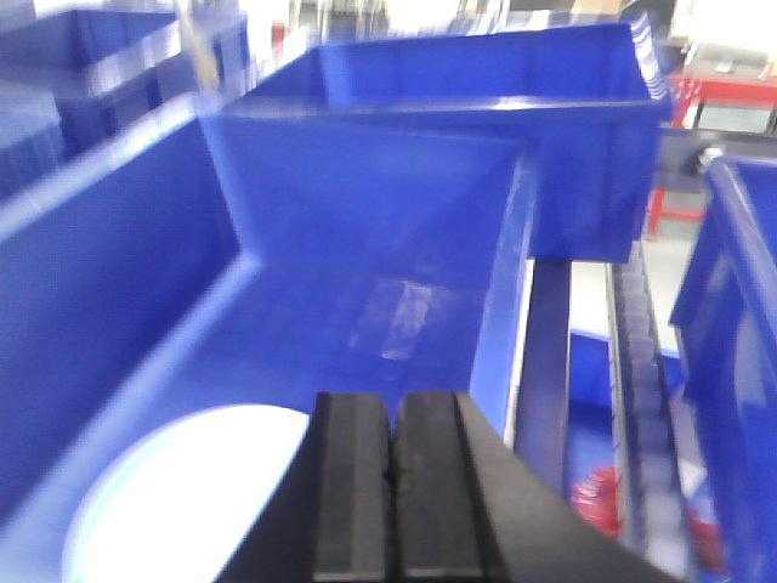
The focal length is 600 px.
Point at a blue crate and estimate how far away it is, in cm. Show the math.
Position in the image: (724, 316)
Endpoints: (724, 157), (724, 542)
Span in pixels = 542 - 157 = 385 px
Physical span: about 29.3 cm
Distance = focal length * physical span / span in pixels = 600 * 29.3 / 385 = 45.7 cm
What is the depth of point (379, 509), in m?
0.080
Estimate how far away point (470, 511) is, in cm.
8.3
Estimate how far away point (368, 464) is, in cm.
9.0
